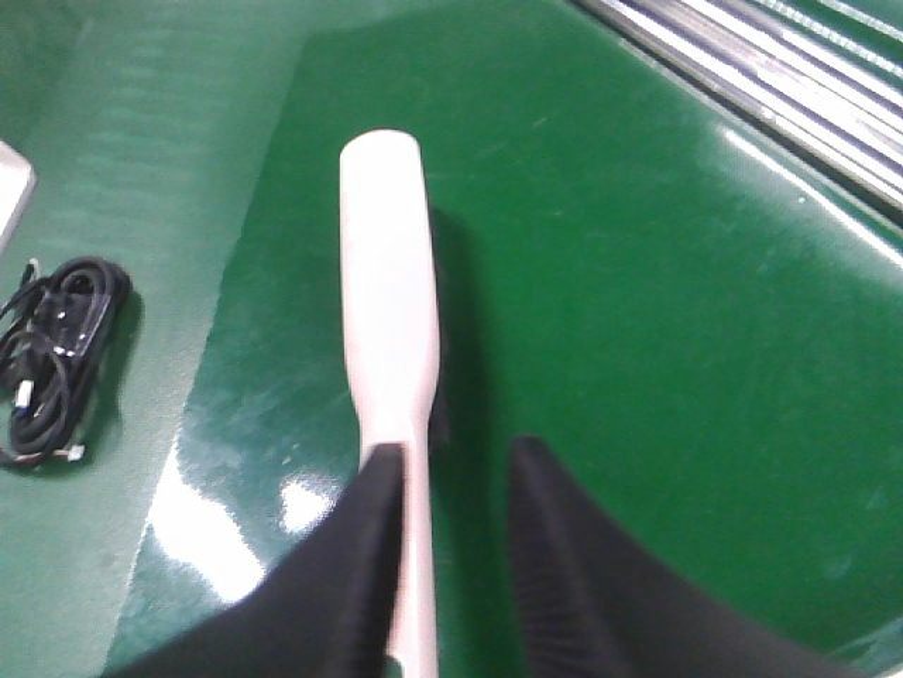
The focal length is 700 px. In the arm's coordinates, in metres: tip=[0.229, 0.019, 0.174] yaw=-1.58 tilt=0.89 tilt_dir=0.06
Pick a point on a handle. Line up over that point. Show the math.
Handle: at (390, 317)
Going straight down, the gripper lands at: (476, 615)
Error right in the picture: about -0.031 m
Error up in the picture: about 0.101 m
Picture right, in the arm's axes = (cos(yaw), sin(yaw)) = (cos(-1.58), sin(-1.58)) = (-0.009, -1.000)
Picture up, in the arm's axes = (-sin(yaw), cos(yaw)) = (1.000, -0.009)
Move = error right * picture right + error up * picture up = -0.031 * (-0.009, -1.000) + 0.101 * (1.000, -0.009) = (0.101, 0.030) m
New position = tip + move = (0.229, 0.019) + (0.101, 0.030) = (0.330, 0.049) m
Distance to move = sqrt(0.101^2 + 0.030^2) = 0.105 m
Lined up before the move (within 0.02 m)? 0.105 >= 0.02, so no
